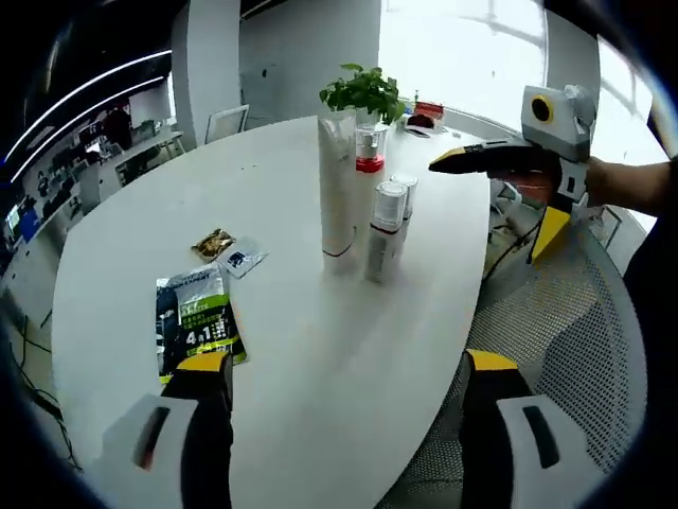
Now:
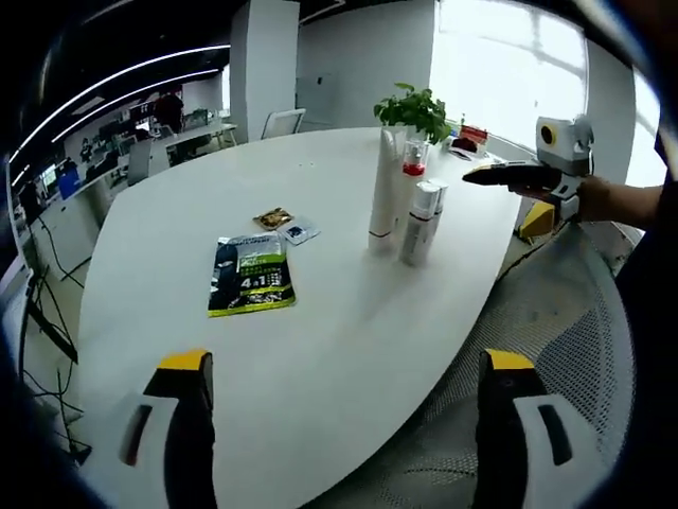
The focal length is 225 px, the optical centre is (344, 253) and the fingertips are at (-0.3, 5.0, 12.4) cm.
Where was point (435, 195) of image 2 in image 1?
[403, 198]
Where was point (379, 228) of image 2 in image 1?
[335, 246]
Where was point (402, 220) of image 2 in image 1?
[361, 228]
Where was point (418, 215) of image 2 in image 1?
[383, 227]
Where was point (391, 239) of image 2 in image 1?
[351, 253]
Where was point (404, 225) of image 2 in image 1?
[365, 234]
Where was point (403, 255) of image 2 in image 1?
[368, 273]
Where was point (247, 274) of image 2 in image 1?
[190, 326]
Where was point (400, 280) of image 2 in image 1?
[369, 304]
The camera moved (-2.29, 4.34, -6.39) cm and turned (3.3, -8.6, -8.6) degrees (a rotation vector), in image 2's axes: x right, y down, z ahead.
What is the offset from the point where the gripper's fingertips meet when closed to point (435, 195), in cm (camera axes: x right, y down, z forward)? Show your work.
In image 1: (403, 198)
Lens distortion: too large to triangulate
Depth ≈ 26.3 cm
Right of the camera ≈ 11.7 cm
Down from the camera ≈ -7.4 cm
Offset = (right, down, depth) - fingertips = (11.7, -7.4, 26.3) - (-0.3, 5.0, 12.4) = (12.0, -12.4, 13.9) cm
Is that point where the fingertips would close? no
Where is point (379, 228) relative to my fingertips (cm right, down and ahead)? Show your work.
In image 1: (335, 246)
Lens distortion: small
With the camera's turn undone = (335, 246) rotated by (-3.3, 8.6, 8.6) degrees = (369, 260)
Disparity in y = 260 - 228 = 32 px
Pixels from centre = 260 - 253 = 7 px
Depth = (focal length × move down - pixels from centre × move ahead) / disparity = (225 × 4.34 - 7 × (-6.39)) / 32 = (976.5 - (-44.73)) / 32 = 1021.23 / 32 = 31.9 cm
Right of the camera ≈ 5.1 cm
Down from the camera ≈ -3.7 cm
Offset = (right, down, depth) - fingertips = (5.1, -3.7, 31.9) - (-0.3, 5.0, 12.4) = (5.4, -8.7, 19.5) cm
Is that point where the fingertips would close? no
